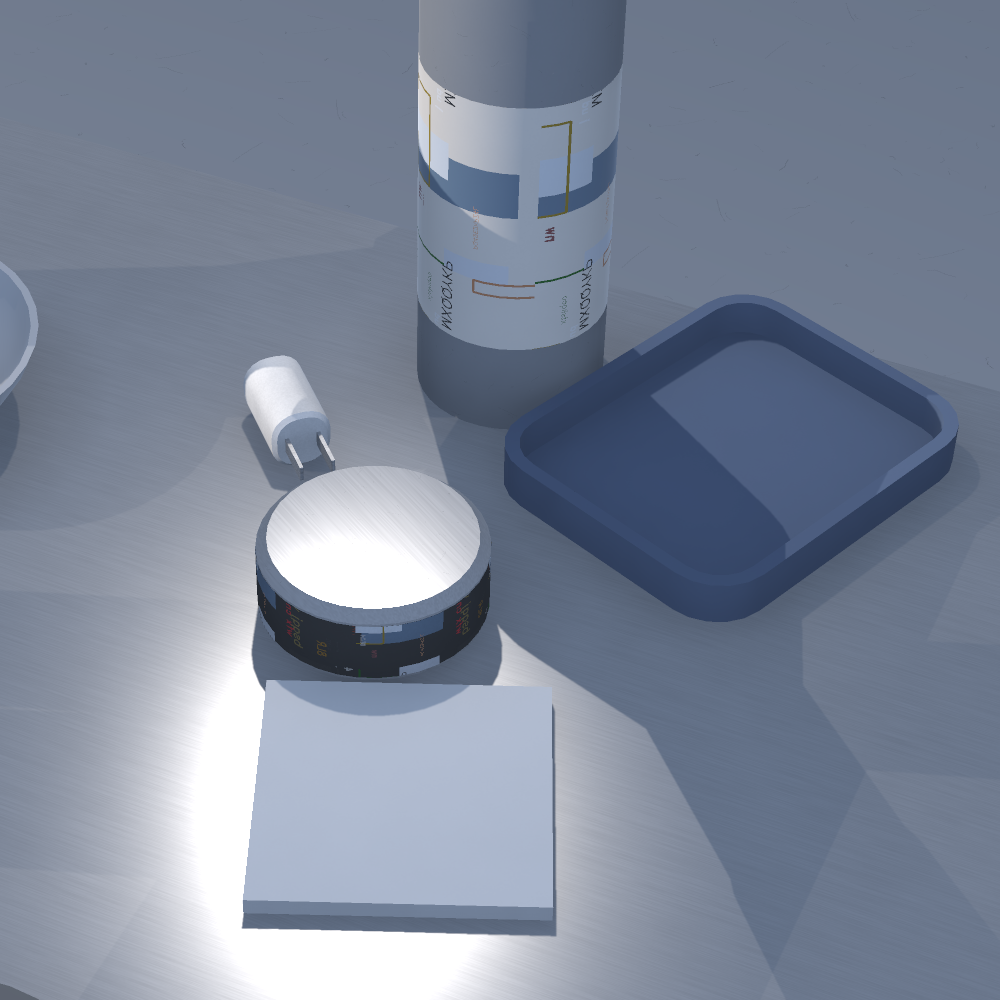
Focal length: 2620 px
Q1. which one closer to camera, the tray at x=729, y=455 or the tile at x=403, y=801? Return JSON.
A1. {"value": "tile"}

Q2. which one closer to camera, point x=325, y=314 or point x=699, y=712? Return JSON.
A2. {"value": "point x=699, y=712"}

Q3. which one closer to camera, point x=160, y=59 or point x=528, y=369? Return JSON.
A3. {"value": "point x=528, y=369"}

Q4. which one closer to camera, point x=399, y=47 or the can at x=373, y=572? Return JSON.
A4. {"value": "can at x=373, y=572"}

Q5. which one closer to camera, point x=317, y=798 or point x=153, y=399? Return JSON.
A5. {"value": "point x=317, y=798"}

